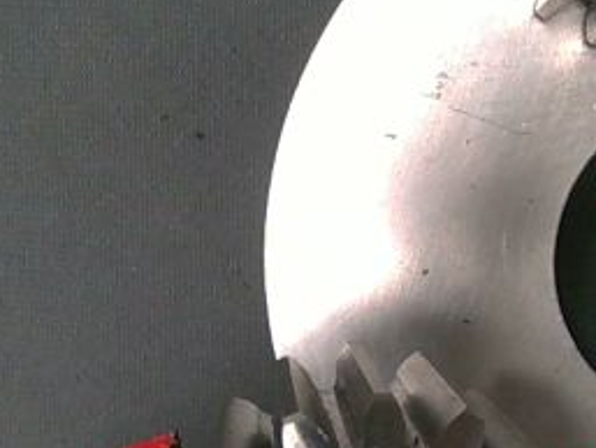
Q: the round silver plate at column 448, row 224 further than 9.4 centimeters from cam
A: Yes
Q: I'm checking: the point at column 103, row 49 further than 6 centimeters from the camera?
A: Yes
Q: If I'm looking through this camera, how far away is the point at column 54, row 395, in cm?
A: 15.1 centimeters
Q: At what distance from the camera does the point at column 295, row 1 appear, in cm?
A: 14.5 centimeters
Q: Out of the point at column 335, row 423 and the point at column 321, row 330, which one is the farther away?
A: The point at column 321, row 330
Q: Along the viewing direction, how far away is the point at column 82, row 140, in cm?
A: 14.8 centimeters
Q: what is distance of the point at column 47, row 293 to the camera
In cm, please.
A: 15.0 centimeters
